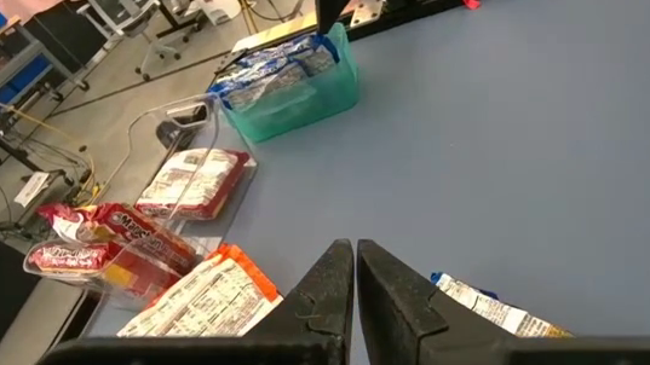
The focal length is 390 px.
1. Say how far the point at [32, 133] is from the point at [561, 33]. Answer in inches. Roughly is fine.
That's roughly 181 inches.
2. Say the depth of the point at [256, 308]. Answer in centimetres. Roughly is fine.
About 31 centimetres.
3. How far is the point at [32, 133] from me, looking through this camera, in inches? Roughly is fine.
Roughly 149 inches from the viewpoint.
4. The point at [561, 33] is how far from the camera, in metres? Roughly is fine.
The camera is 0.43 metres from the point at [561, 33].
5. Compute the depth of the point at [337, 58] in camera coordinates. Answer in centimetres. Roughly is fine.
Depth: 49 centimetres.
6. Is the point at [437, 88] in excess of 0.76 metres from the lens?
No.
